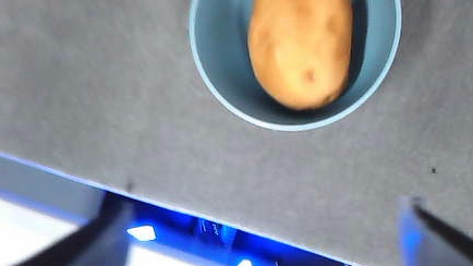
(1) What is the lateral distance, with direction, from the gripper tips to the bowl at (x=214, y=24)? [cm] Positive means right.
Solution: -3.5
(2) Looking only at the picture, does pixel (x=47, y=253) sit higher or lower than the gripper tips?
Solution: lower
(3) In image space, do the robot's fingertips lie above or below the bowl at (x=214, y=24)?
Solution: below
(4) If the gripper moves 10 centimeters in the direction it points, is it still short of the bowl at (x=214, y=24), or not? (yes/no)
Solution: yes
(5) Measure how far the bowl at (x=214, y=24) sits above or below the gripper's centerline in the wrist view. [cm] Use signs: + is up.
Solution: +1.8
